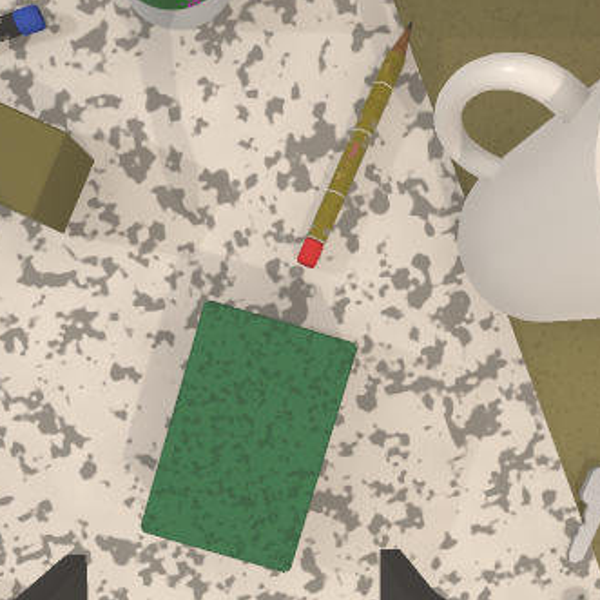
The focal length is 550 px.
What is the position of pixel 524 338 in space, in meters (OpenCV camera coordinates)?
(0.106, 0.020, 0.262)

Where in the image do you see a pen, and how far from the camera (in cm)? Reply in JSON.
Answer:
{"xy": [354, 151], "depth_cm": 25.4}

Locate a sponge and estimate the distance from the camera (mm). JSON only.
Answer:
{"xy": [247, 435], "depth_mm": 217}

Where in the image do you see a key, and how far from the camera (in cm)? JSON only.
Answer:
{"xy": [595, 506], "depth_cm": 25.2}

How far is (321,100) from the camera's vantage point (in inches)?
10.40

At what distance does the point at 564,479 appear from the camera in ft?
0.84

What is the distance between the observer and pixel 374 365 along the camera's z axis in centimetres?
25.6

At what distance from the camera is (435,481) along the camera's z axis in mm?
253

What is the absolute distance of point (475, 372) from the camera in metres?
0.26

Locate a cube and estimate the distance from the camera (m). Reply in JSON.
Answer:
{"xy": [20, 164], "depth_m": 0.220}

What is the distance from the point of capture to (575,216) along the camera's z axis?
166 millimetres

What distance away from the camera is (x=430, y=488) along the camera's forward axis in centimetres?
25.3

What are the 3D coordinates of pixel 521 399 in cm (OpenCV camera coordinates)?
(10.4, 4.8, 25.8)

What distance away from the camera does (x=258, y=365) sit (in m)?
0.22
